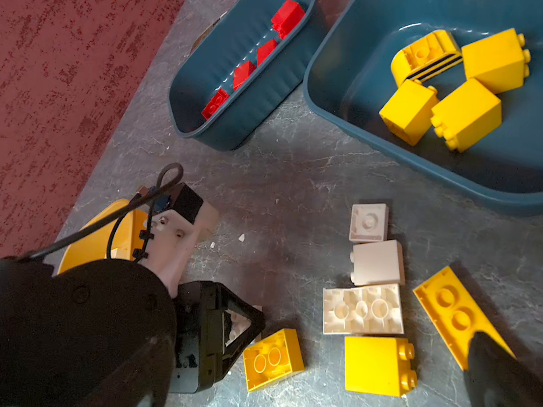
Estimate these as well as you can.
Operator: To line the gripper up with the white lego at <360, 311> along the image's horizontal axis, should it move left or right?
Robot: Right
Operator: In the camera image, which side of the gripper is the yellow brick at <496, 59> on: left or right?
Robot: Right
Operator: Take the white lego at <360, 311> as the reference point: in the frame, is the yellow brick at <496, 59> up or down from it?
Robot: Up
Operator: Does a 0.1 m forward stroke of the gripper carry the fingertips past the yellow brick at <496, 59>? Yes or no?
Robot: No
